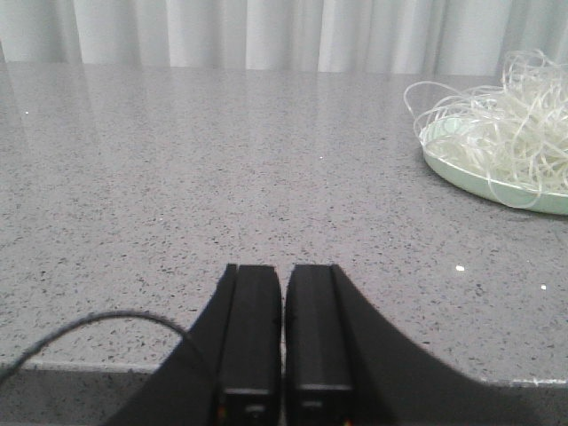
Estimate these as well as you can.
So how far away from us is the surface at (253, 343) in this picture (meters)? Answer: Around 0.082 m
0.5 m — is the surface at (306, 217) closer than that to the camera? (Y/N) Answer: Y
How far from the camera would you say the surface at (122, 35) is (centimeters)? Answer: Around 79.3 cm
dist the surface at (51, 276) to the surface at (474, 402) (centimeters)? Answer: Around 24.7 cm
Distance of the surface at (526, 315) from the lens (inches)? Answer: Around 9.1 in
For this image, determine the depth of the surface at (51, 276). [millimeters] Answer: Around 249 mm
